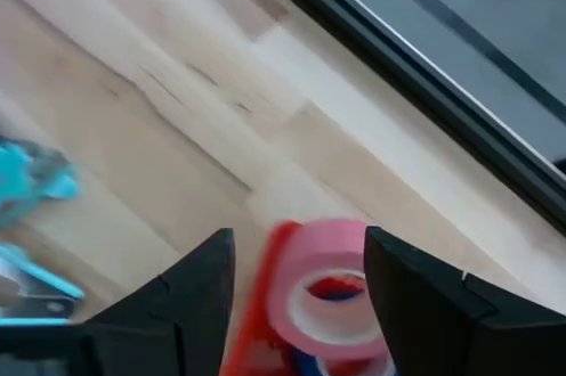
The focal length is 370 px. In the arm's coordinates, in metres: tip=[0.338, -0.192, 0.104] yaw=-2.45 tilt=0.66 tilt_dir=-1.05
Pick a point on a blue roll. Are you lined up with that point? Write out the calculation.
Blue roll: at (348, 374)
Going straight down, the gripper lands at: (265, 274)
Error right in the picture ≈ 0.041 m
Error up in the picture ≈ -0.051 m
Picture right, in the arm's axes = (cos(yaw), sin(yaw)) = (cos(-2.45), sin(-2.45)) = (-0.770, -0.638)
Picture up, in the arm's axes = (-sin(yaw), cos(yaw)) = (0.638, -0.770)
Move = error right × picture right + error up × picture up = 0.041 × (-0.770, -0.638) + (-0.051) × (0.638, -0.770) = (-0.064, 0.013) m
New position = tip + move = (0.338, -0.192) + (-0.064, 0.013) = (0.274, -0.179) m
Length of the move = √((-0.064)² + 0.013²) = 0.065 m
Lined up (within 0.02 m)? 0.065 ≥ 0.02, so no
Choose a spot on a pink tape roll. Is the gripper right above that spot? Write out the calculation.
Pink tape roll: at (325, 292)
Going straight down, the gripper lands at: (265, 274)
Error right in the picture ≈ 0.027 m
Error up in the picture ≈ -0.011 m
Picture right, in the arm's axes = (cos(yaw), sin(yaw)) = (cos(-2.45), sin(-2.45)) = (-0.770, -0.638)
Picture up, in the arm's axes = (-sin(yaw), cos(yaw)) = (0.638, -0.770)
Move = error right × picture right + error up × picture up = 0.027 × (-0.770, -0.638) + (-0.011) × (0.638, -0.770) = (-0.028, -0.009) m
New position = tip + move = (0.338, -0.192) + (-0.028, -0.009) = (0.310, -0.201) m
Length of the move = √((-0.028)² + (-0.009)²) = 0.029 m
Lined up (within 0.02 m)? 0.029 ≥ 0.02, so no
